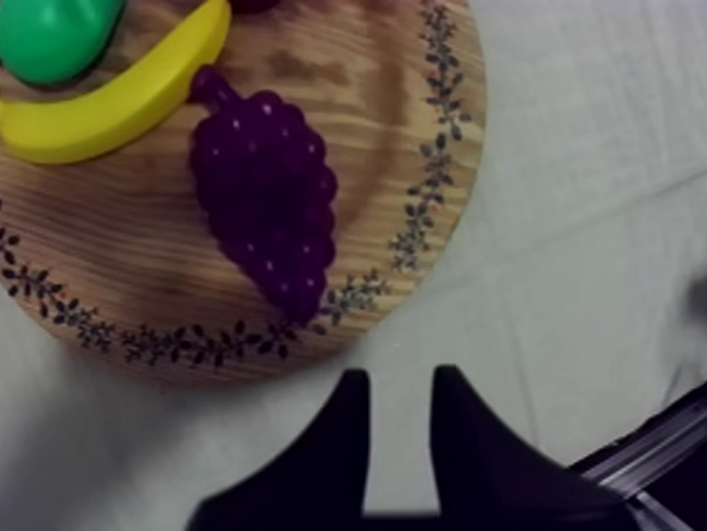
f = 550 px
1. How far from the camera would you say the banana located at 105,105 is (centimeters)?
24.9
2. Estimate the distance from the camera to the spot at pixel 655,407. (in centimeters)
36.2
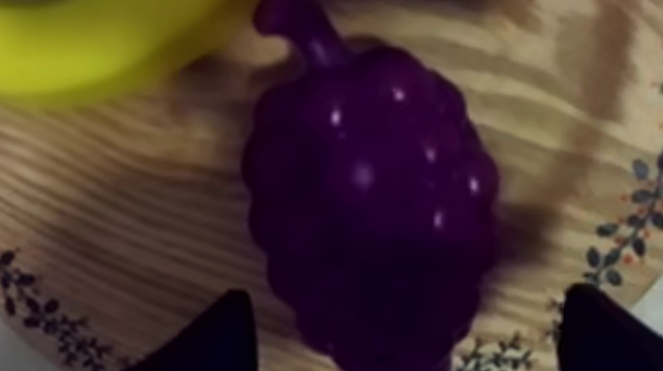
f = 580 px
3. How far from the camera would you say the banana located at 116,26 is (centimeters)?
14.4
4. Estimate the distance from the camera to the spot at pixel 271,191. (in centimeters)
15.1
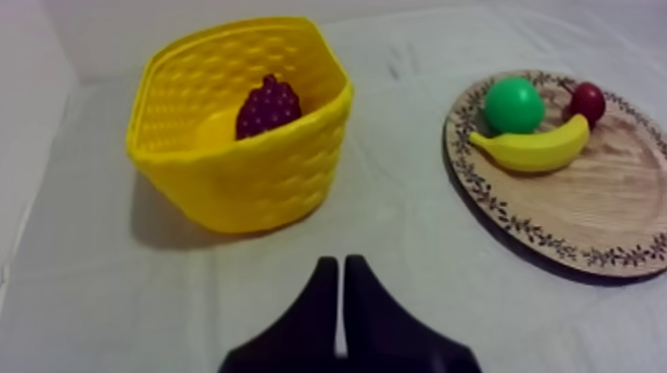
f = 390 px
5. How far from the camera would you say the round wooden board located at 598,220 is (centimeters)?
31.8
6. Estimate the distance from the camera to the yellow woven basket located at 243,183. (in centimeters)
28.8
